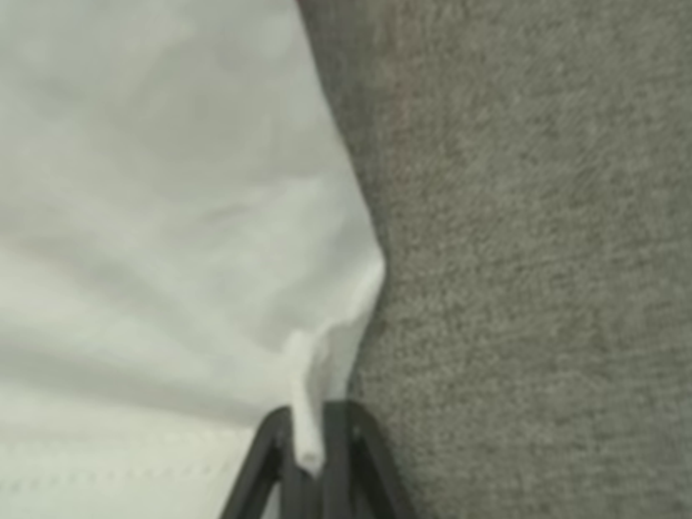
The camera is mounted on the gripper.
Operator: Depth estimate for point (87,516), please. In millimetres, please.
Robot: 95 mm
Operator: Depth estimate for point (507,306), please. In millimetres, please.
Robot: 95 mm
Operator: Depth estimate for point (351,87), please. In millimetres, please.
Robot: 113 mm
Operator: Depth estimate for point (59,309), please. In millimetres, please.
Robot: 102 mm
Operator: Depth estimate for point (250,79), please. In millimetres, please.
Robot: 104 mm
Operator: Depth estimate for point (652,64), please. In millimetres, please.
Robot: 103 mm
